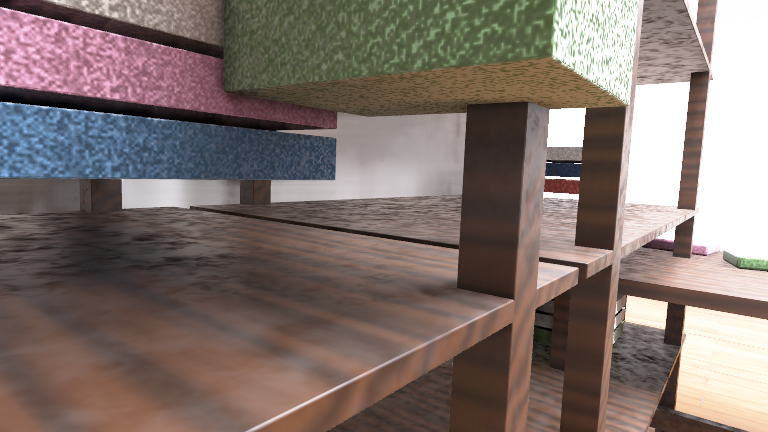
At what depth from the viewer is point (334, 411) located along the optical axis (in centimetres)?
25.0

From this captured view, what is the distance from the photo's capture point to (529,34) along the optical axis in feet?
0.870

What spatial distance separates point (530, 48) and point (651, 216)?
1.409m

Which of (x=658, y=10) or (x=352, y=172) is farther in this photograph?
(x=352, y=172)

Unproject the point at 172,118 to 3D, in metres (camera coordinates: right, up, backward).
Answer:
(-0.223, 0.103, -0.506)

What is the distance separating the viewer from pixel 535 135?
0.442 m

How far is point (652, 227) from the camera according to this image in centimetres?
113.5

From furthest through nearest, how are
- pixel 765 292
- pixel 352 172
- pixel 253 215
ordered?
pixel 352 172 > pixel 765 292 > pixel 253 215

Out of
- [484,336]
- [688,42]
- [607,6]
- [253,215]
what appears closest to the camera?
[607,6]

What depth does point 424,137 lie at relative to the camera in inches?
85.46

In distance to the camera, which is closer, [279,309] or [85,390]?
[85,390]

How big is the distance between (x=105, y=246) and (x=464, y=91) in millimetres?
504

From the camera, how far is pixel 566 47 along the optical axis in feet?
0.905

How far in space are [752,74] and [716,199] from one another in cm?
134.8

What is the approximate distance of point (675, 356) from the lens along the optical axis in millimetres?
1812

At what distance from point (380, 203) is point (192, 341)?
49.42 inches

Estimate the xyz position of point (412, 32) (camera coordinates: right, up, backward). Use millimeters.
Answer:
(19, 119, -311)

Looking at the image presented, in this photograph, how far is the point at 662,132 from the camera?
557.9 cm

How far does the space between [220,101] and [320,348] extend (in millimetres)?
256

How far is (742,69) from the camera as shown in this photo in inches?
200.78

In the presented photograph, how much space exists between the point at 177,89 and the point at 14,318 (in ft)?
0.686

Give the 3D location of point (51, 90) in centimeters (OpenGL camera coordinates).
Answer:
(-23.1, 8.7, -33.3)

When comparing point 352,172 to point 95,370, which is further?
point 352,172
